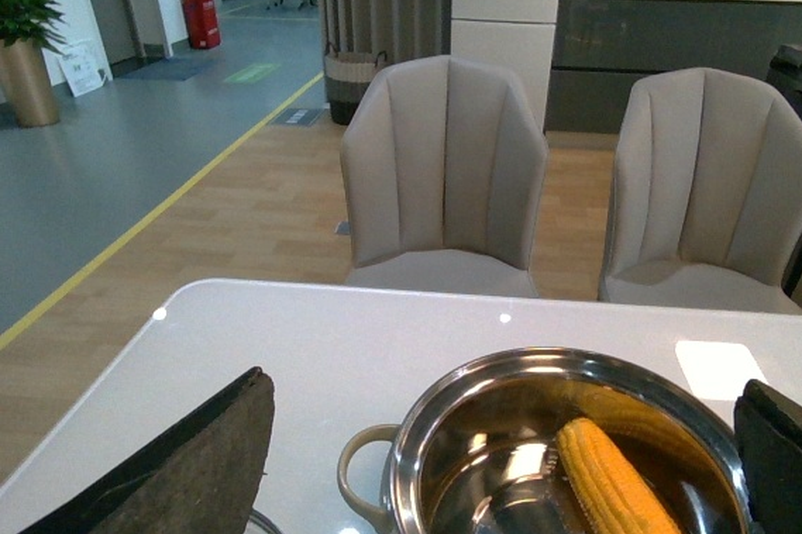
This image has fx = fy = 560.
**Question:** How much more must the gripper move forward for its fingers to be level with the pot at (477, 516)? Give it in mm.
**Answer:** 198 mm.

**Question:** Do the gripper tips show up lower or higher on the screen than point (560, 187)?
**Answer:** Lower.

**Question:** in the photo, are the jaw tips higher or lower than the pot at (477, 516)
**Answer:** Higher.

